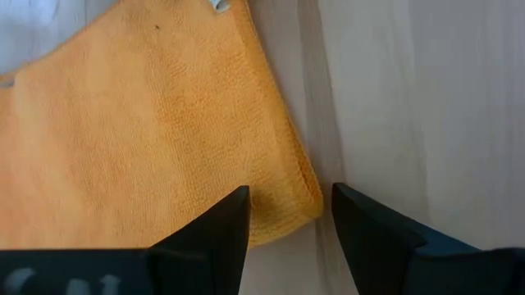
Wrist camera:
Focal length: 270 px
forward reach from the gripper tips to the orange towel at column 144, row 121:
46 millimeters
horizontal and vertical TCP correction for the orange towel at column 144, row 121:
left by 76 millimeters and up by 21 millimeters
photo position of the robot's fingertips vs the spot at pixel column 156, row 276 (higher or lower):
higher
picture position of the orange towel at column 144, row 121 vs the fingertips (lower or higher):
higher
